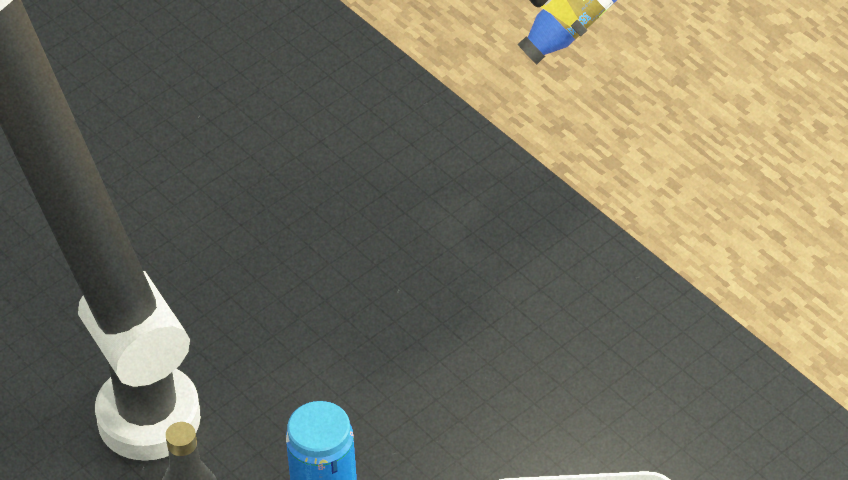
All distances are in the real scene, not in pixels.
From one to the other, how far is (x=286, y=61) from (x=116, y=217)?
0.676m

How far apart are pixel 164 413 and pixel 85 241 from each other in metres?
0.324

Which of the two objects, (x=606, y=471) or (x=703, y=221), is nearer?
(x=606, y=471)

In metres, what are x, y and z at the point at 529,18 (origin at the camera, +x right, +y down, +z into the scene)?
(0.174, -0.366, 4.700)

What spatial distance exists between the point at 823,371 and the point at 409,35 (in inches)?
36.94

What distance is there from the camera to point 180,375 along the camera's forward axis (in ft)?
10.241

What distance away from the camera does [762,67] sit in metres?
4.615

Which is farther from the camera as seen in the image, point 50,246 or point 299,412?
point 50,246

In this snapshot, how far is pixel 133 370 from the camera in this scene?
2972mm

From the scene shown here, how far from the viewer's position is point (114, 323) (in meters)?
2.936

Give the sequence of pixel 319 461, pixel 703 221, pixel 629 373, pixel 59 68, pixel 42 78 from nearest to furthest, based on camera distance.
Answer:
pixel 42 78
pixel 319 461
pixel 629 373
pixel 59 68
pixel 703 221

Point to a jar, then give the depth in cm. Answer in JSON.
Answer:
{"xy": [320, 443], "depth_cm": 291.9}

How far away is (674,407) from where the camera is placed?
311.9cm

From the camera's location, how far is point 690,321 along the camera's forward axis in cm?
319.6

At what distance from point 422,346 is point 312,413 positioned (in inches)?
10.71

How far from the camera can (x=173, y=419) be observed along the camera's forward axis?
10.115 ft

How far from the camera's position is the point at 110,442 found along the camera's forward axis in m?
3.087

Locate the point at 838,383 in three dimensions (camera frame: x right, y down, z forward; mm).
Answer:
(611, 212, 4197)
